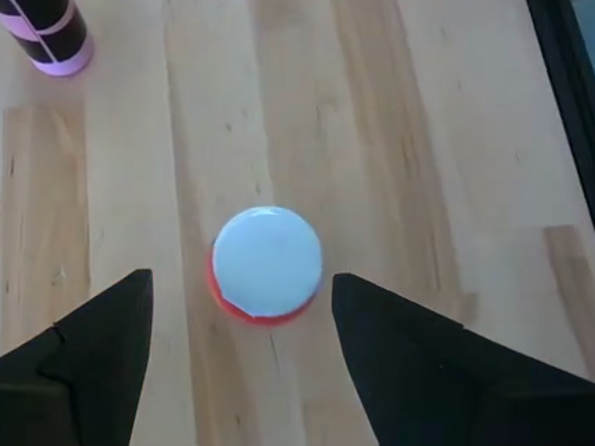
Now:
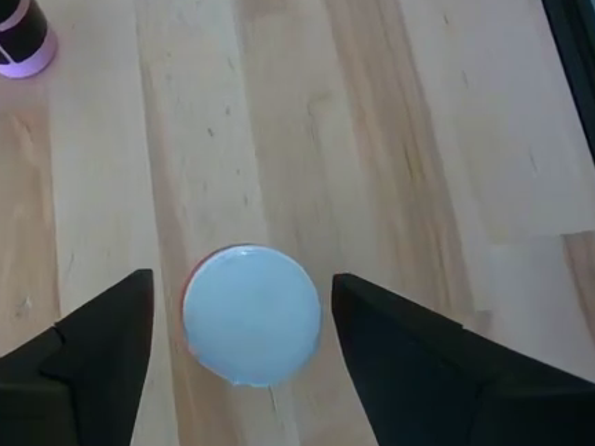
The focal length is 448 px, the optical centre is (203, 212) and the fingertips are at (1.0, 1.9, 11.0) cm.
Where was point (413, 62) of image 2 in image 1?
[412, 69]
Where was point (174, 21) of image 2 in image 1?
[198, 29]
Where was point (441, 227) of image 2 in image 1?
[434, 219]
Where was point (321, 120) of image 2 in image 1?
[328, 120]
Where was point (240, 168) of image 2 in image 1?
[253, 161]
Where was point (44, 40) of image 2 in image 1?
[84, 43]
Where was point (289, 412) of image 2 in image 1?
[291, 368]
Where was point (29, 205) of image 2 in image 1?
[66, 189]
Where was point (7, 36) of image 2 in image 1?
[53, 38]
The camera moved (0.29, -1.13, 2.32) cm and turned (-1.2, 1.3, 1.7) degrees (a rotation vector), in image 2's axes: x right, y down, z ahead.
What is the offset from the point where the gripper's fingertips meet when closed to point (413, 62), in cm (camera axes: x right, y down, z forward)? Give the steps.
Match in image 1: (412, 69)
Lens distortion: small
Without the rotation = (412, 69) rotated by (1.2, -1.3, -1.7) degrees = (397, 54)
Shift in x = 397 - 413 = -16 px
Pixels from centre = 397 - 203 = 194 px
Depth = (focal length × move right - pixels from centre × move ahead) / shift = (448 × 0.29 - 194 × 2.32) / (-16) = (129.92 - 450.08) / (-16) = -320.16 / (-16) = 20.0 cm
Right of the camera = (x - centre x) × depth / focal length = (413 - 203) × 20.0 / 448 = 9.4 cm
Down from the camera = (y - centre y) × depth / focal length = (62 - 212) × 20.0 / 448 = -6.7 cm
Offset = (right, down, depth) - fingertips = (9.4, -6.7, 20.0) - (1.0, 1.9, 11.0) = (8.4, -8.6, 9.0) cm
If I closed now, would that point be between the fingertips? no
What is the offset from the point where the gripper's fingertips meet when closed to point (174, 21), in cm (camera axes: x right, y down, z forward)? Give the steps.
Match in image 1: (198, 29)
Lens distortion: small
Without the rotation = (198, 29) rotated by (1.2, -1.3, -1.7) degrees = (182, 18)
Shift in x = 182 - 174 = 8 px, too small to triangulate
Estimated depth ≈ 21.1 cm
Right of the camera = (x - centre x) × depth / focal length = (174 - 203) × 21.1 / 448 = -1.4 cm
Down from the camera = (y - centre y) × depth / focal length = (21 - 212) × 21.1 / 448 = -9.0 cm
Offset = (right, down, depth) - fingertips = (-1.4, -9.0, 21.1) - (1.0, 1.9, 11.0) = (-2.4, -10.9, 10.1) cm
If I closed now, would that point be between the fingertips? no
